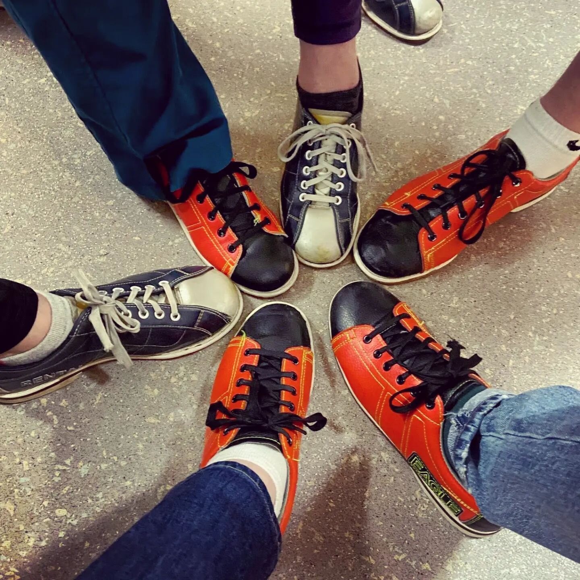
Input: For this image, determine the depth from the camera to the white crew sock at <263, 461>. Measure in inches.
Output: 21.8 inches
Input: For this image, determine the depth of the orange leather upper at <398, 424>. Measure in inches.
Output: 24.4 inches
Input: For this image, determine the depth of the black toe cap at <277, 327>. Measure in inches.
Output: 26.1 inches
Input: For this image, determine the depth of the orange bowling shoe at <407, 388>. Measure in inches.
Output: 24.3 inches
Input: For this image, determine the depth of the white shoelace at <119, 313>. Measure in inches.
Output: 23.7 inches
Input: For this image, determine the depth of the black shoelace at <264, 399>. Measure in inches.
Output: 24.7 inches
